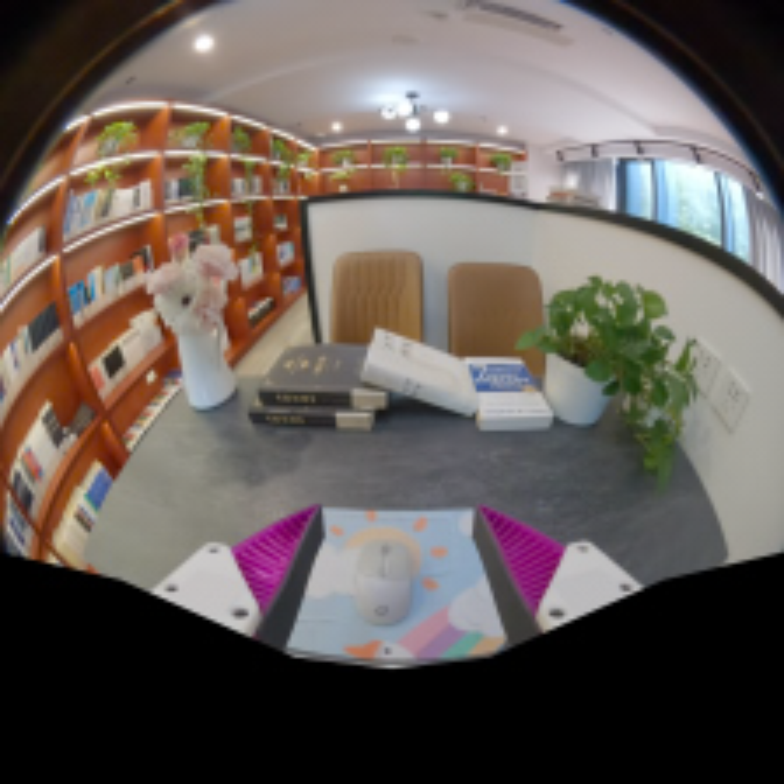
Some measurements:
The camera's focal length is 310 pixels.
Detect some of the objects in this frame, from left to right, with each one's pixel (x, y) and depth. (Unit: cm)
white vase: [208, 379], 56.9 cm
pink flower: [211, 260], 41.2 cm
black book: [260, 414], 53.5 cm
black book: [330, 372], 56.5 cm
brown chair: [369, 288], 133.5 cm
white computer mouse: [383, 582], 27.6 cm
white book: [393, 362], 53.1 cm
green potted plant: [393, 159], 354.8 cm
colorful mouse pad: [456, 614], 26.5 cm
green potted plant: [460, 183], 367.5 cm
brown chair: [491, 306], 107.1 cm
green potted plant: [502, 162], 334.6 cm
white book: [509, 393], 55.5 cm
white vase: [568, 390], 48.3 cm
green potted plant: [600, 341], 42.0 cm

